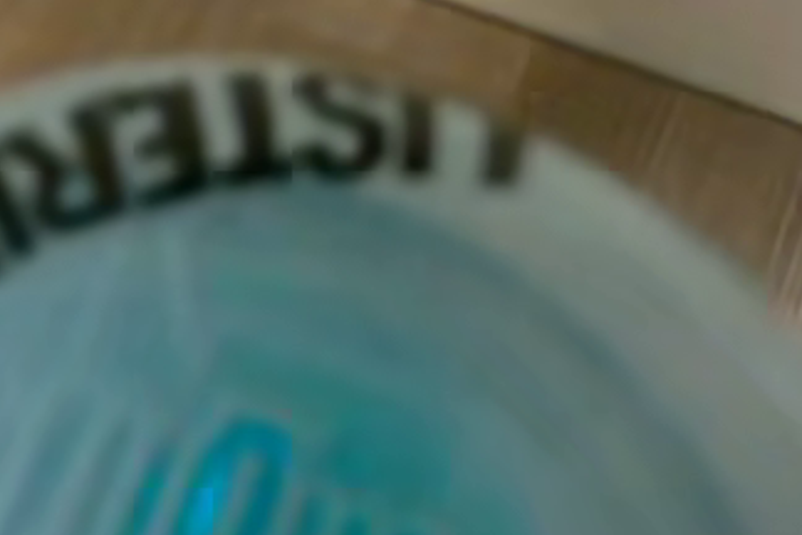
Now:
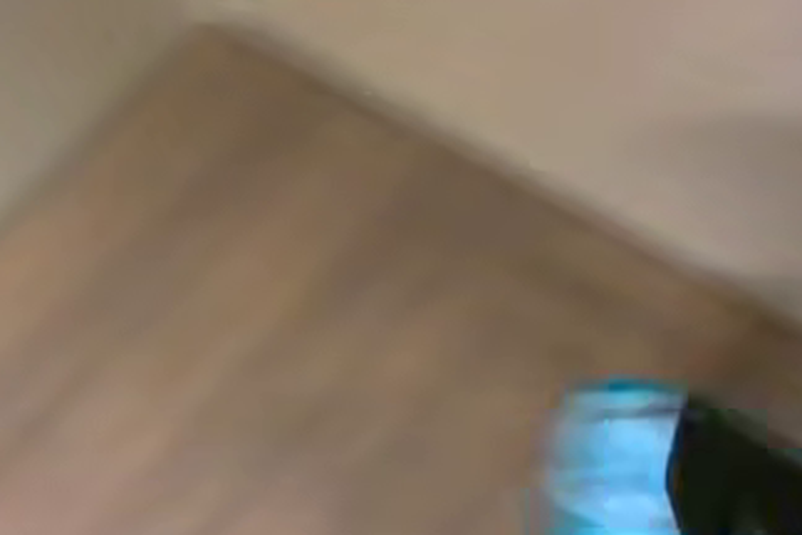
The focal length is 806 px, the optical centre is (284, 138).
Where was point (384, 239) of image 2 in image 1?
[67, 48]
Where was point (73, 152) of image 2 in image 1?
out of view
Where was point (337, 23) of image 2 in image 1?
out of view
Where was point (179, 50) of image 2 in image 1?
out of view
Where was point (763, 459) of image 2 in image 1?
on the gripper
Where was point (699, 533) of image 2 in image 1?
on the gripper
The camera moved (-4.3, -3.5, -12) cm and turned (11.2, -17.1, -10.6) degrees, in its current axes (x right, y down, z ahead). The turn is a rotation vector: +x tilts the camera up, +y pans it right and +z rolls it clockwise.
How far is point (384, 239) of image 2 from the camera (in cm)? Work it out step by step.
Same point in image 1: (67, 48)
Lens distortion: small
Without the rotation = (67, 48) rotated by (-11.2, 17.1, 10.6) degrees = (317, 192)
Parallax in x = 317 - 384 = -67 px
Pixels from centre = 317 - 284 = 33 px
Depth = (focal length * move right - pixels from centre * move ahead) / parallax = (806 * (-4.3) - 33 * (-12)) / (-67) = (-3465.8 - (-396)) / (-67) = -3069.8 / (-67) = 45.8 cm
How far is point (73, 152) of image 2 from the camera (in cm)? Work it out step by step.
Same point in image 1: out of view, so can't triangulate
Estimated depth: about 55.6 cm
